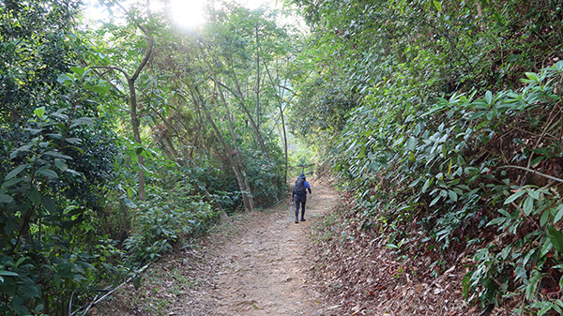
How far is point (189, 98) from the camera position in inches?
471

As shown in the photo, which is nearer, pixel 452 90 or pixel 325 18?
pixel 452 90

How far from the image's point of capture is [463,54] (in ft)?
14.7

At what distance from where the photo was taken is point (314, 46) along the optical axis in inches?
381

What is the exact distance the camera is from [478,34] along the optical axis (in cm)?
461

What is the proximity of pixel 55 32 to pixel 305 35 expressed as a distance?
55.3 ft

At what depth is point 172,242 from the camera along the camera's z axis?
7500 mm

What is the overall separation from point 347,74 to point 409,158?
4828mm

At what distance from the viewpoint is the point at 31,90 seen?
3221 millimetres

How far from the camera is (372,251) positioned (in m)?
5.51

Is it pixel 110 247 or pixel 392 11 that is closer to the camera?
pixel 110 247

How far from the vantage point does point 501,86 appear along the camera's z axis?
4238 millimetres

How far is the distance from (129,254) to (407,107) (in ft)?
20.1

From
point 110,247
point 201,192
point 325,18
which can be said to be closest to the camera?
point 110,247

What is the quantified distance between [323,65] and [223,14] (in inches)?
185

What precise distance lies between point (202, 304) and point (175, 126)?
9118 millimetres

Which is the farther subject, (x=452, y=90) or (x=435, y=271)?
(x=452, y=90)

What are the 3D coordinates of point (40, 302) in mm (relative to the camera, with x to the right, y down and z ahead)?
(-2156, 1295, 2818)

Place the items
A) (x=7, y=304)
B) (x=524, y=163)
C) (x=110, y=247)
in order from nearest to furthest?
(x=7, y=304)
(x=524, y=163)
(x=110, y=247)

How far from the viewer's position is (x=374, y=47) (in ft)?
20.8

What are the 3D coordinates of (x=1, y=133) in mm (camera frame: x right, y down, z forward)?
(-2509, -219, 2818)

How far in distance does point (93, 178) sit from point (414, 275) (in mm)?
4132

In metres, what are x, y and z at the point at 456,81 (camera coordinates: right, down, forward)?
(2.64, -1.16, 4.75)
